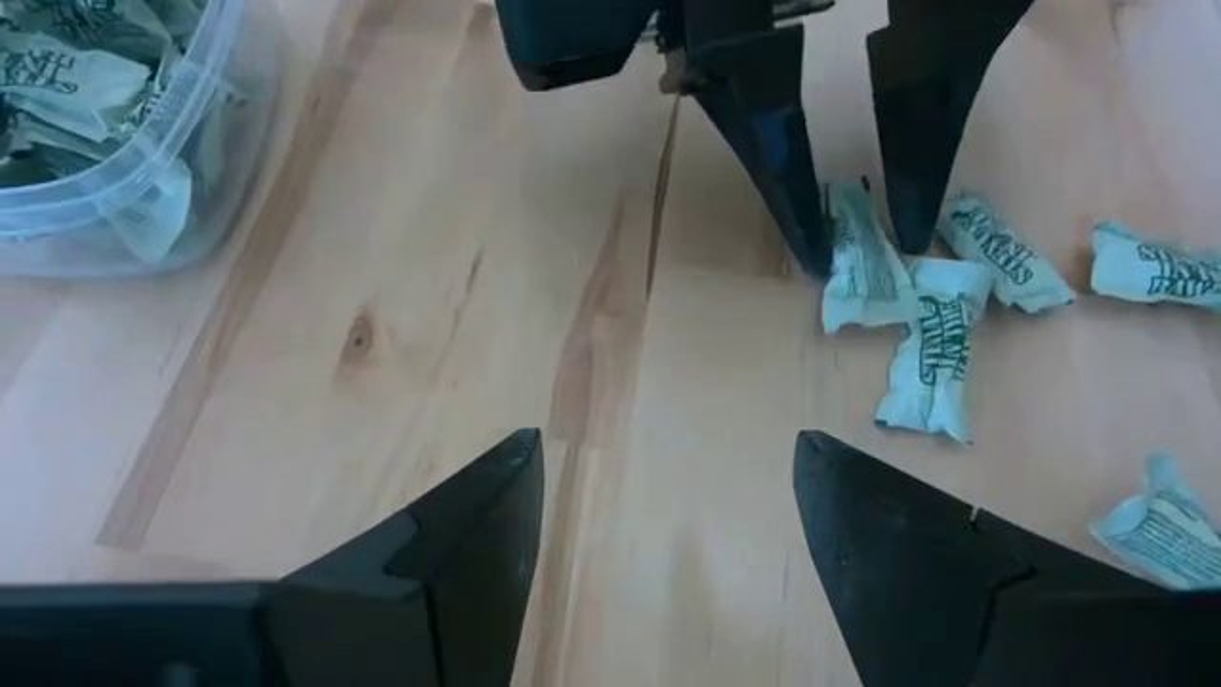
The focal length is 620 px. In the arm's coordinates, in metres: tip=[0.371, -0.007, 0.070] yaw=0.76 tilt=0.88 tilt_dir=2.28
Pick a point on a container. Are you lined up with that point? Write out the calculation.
Container: pixel (69, 216)
Spot straight below the gripper: (642, 538)
Offset right in the picture ≈ -0.144 m
Offset up in the picture ≈ 0.066 m
Picture right, in the arm's axes = (cos(yaw), sin(yaw)) = (cos(0.76), sin(0.76)) = (0.725, 0.689)
Picture up, in the arm's axes = (-sin(yaw), cos(yaw)) = (-0.689, 0.725)
Move = offset right × picture right + offset up × picture up = -0.144 × (0.725, 0.689) + 0.066 × (-0.689, 0.725) = (-0.150, -0.051) m
Goal = tip + move = (0.371, -0.007) + (-0.150, -0.051) = (0.221, -0.058) m
Length of the move = √((-0.150)² + (-0.051)²) = 0.158 m
Lined up (within 0.02 m)? 0.158 ≥ 0.02, so no
